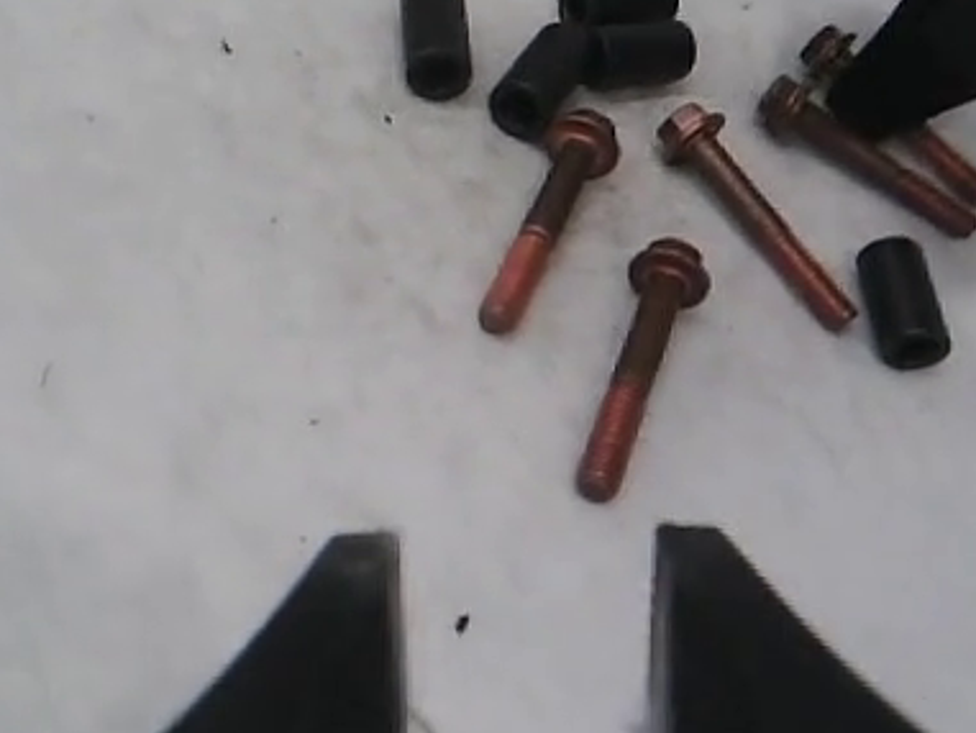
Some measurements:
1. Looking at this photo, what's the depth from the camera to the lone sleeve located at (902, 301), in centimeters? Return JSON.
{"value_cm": 30.7}
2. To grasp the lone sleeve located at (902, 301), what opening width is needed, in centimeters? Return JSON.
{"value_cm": 1.7}
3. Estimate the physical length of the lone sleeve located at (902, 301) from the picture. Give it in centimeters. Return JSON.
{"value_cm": 3.4}
